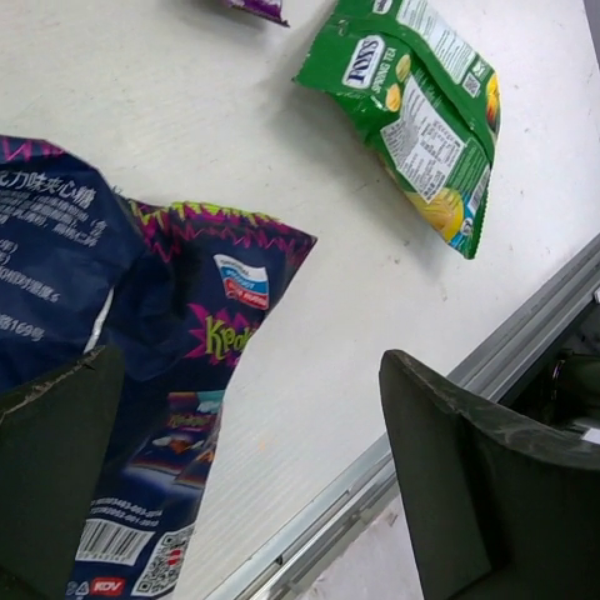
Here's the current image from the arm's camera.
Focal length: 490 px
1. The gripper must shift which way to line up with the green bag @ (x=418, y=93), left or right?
right
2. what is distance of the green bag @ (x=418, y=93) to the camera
approximately 29.2 cm
